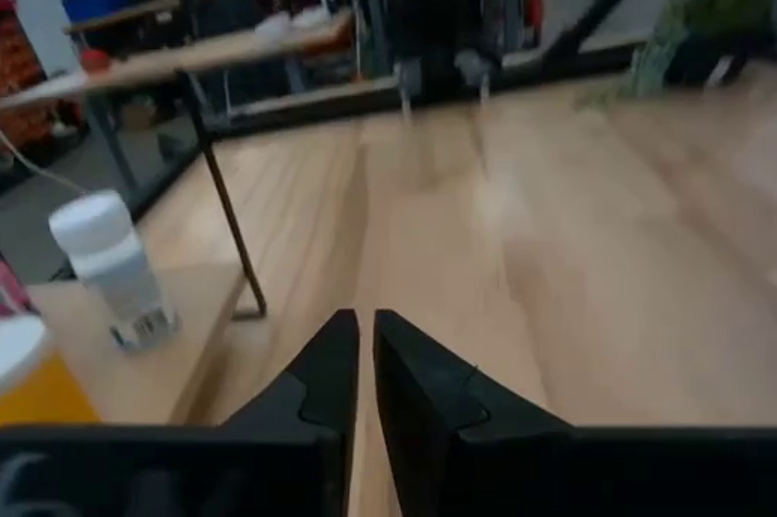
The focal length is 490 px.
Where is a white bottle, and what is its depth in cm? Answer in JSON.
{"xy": [93, 231], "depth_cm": 25.1}
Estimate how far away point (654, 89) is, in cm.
55.0
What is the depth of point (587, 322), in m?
0.29
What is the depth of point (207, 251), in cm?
47.0
